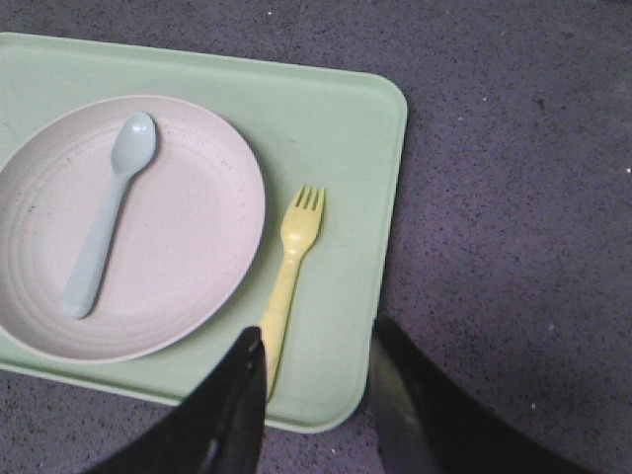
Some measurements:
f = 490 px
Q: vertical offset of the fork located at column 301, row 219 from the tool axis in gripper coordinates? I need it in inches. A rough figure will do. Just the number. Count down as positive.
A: 2
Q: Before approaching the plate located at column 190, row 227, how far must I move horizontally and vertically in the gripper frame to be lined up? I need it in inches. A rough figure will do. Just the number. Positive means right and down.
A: [-4, 2]
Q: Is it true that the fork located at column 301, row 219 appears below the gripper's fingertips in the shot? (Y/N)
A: N
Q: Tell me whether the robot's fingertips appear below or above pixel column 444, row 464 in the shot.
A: above
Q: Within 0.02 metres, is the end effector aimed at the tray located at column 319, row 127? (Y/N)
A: Y
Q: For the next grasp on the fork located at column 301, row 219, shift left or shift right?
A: left
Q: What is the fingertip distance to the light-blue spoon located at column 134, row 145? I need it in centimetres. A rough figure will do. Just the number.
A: 31
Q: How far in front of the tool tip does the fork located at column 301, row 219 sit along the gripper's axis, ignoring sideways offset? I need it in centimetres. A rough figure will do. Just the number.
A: 22
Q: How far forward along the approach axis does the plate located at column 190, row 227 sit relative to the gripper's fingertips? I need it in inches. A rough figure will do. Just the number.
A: 9
